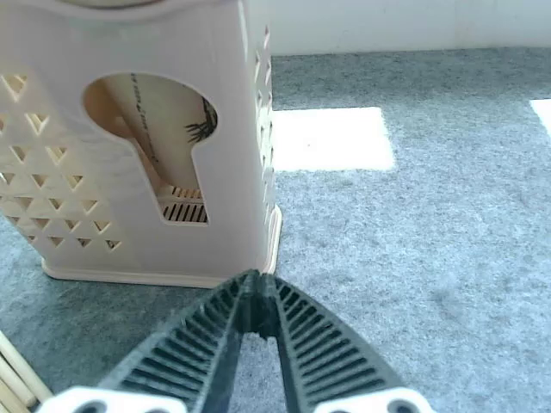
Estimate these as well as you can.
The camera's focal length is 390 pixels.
the surface at (x=239, y=77) or the keyhole cutout at pixel (x=156, y=138) nearer to camera
surface at (x=239, y=77)
How distant is the surface at (x=467, y=268) from the surface at (x=26, y=338), in centimetres? Roughly is fine. Leave out the unit.
25
Estimate the distance from the camera to the surface at (x=133, y=273). [centimetres] Roughly is fine. Leave out the unit.
22
What distance is the surface at (x=26, y=338) from the camera at, in centimetres? Roughly is fine. Leave out the unit.
20
Can you measure the surface at (x=214, y=138) to the keyhole cutout at pixel (x=156, y=138), in centimetres? Roughly is fine. Leave out the unit.
3
how far is it the surface at (x=133, y=273) to the surface at (x=56, y=135)
[centimetres] Roughly is fine. Leave out the unit.
10
Checking: how far is the surface at (x=149, y=305) from my camera right now, in centimetres? Roughly is fine. Leave out the unit.
22
